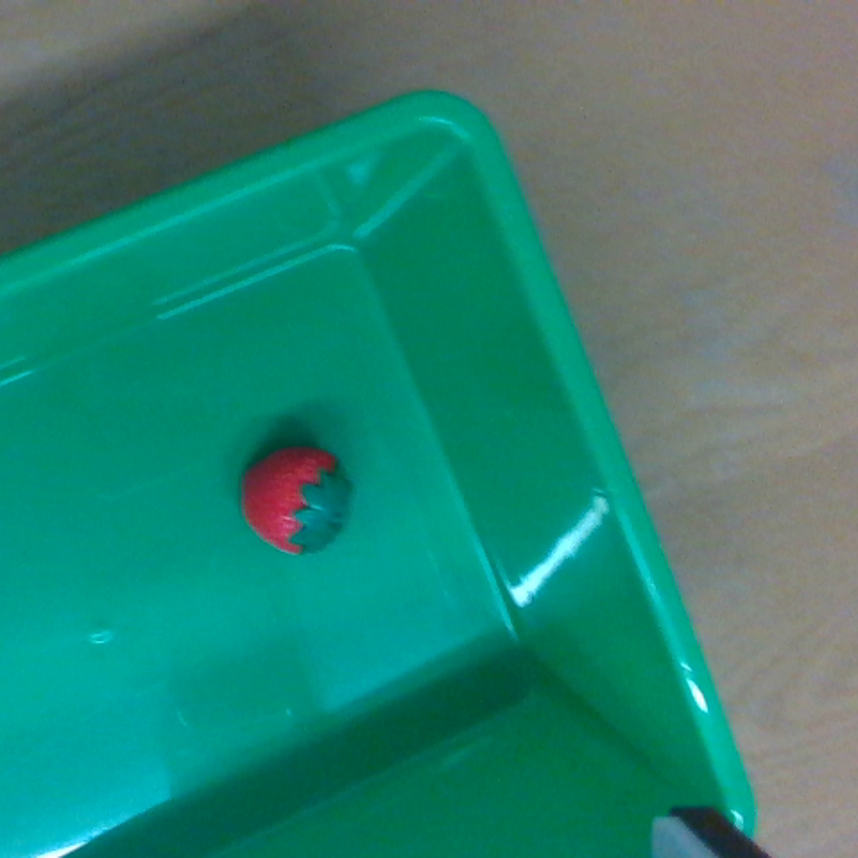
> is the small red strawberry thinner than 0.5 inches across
No.
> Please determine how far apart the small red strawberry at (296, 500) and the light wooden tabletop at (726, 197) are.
5.9 inches.
